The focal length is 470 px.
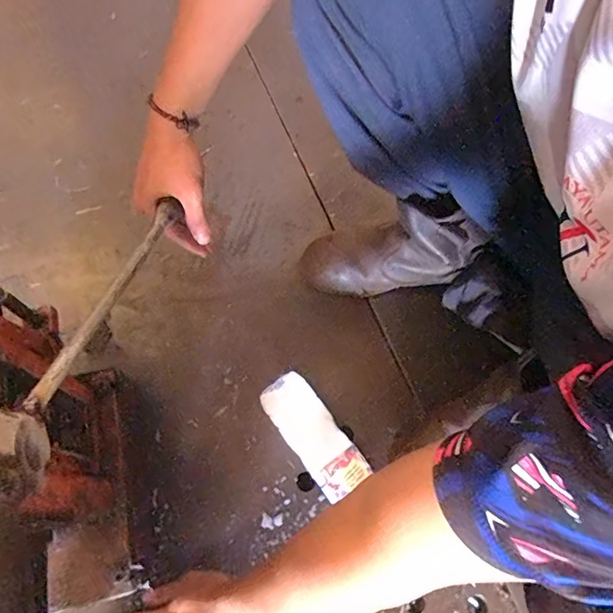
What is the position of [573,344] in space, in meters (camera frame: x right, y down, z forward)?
(0.289, 0.041, 0.502)

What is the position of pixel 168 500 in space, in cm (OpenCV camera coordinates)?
(-17.2, 24.2, 58.2)

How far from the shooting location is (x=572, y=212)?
24.4 centimetres

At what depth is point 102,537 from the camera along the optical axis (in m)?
0.496

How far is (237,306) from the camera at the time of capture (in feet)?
2.266

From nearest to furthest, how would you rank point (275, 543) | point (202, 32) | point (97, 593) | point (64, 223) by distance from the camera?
point (202, 32) < point (97, 593) < point (275, 543) < point (64, 223)

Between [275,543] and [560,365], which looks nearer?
[560,365]

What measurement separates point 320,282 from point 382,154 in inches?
9.85

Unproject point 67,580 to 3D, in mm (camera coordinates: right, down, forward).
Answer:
(-241, 276, 470)

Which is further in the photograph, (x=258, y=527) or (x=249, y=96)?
(x=249, y=96)

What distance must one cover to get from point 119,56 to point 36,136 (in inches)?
8.62

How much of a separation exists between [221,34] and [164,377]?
0.425m

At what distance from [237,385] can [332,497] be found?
197mm

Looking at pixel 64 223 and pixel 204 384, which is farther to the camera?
pixel 64 223

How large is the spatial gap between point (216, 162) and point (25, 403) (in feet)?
1.844

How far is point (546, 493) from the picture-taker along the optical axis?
0.207 meters

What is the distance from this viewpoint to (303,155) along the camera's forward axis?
793 mm

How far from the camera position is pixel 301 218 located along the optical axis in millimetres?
746

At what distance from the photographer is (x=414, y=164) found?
1.557 feet

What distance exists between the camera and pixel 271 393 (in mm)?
604

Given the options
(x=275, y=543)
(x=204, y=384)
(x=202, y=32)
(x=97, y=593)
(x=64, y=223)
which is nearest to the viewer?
(x=202, y=32)

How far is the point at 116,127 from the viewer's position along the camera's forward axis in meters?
0.877

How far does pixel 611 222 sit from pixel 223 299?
549 mm
